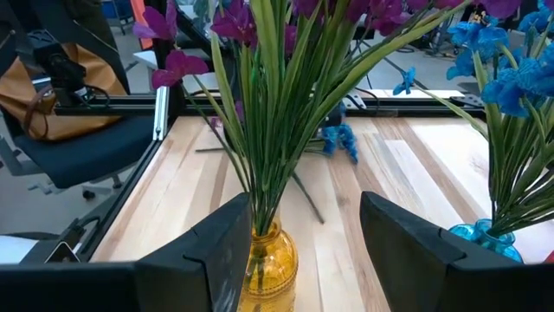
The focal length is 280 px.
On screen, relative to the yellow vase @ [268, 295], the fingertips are higher.
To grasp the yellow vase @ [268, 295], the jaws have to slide left.
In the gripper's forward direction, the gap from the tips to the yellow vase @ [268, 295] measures 7.8 cm.
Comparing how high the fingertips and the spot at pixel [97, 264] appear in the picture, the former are higher.
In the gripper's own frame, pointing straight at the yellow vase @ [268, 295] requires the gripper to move down.
